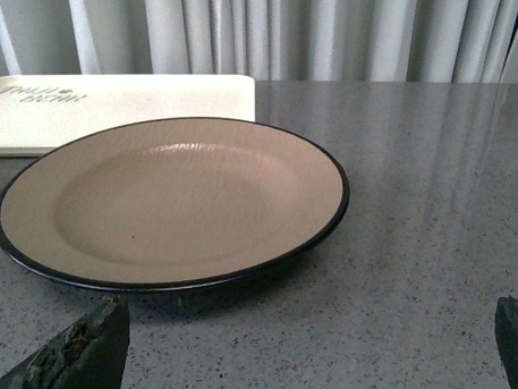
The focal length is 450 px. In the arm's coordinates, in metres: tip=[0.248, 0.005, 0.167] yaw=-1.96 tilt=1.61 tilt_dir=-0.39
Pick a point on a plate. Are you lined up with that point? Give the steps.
Plate: at (160, 205)
Spot straight below the gripper: below the image
Error right in the image ≈ -0.089 m
Error up in the image ≈ 0.216 m
Image right, in the arm's axes = (cos(yaw), sin(yaw)) = (cos(-1.96), sin(-1.96)) = (-0.379, -0.925)
Image up, in the arm's axes = (-sin(yaw), cos(yaw)) = (0.925, -0.379)
Move = error right × image right + error up × image up = -0.089 × (-0.379, -0.925) + 0.216 × (0.925, -0.379) = (0.234, 0.000) m
New position = tip + move = (0.248, 0.005) + (0.234, 0.000) = (0.482, 0.005) m
Length of the move = √(0.234² + 0.000²) = 0.234 m
Lined up (within 0.02 m)? 0.234 ≥ 0.02, so no
